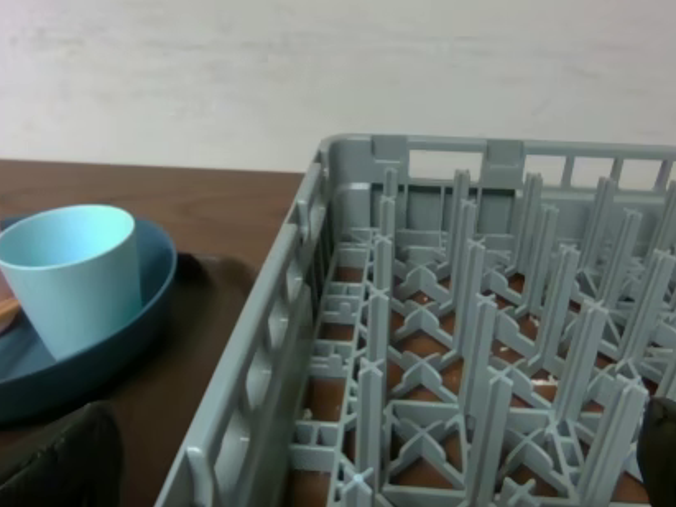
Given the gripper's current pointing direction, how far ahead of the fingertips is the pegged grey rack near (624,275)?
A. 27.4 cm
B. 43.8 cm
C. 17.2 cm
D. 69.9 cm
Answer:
A
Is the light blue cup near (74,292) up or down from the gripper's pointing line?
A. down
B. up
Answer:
A
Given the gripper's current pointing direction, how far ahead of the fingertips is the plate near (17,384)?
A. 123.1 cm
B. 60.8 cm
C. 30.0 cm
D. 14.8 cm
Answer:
D
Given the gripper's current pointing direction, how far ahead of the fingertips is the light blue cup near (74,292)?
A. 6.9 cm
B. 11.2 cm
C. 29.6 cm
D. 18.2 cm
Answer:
D
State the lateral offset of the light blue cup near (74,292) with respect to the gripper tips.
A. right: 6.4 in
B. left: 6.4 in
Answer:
B
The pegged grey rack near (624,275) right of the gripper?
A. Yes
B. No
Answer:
A
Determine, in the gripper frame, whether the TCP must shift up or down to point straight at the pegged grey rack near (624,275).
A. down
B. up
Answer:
A
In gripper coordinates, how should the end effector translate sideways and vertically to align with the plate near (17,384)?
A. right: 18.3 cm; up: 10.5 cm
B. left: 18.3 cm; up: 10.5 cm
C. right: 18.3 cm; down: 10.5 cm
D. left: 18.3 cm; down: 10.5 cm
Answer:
D
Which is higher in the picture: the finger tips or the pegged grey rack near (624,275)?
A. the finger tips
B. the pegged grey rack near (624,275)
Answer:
B
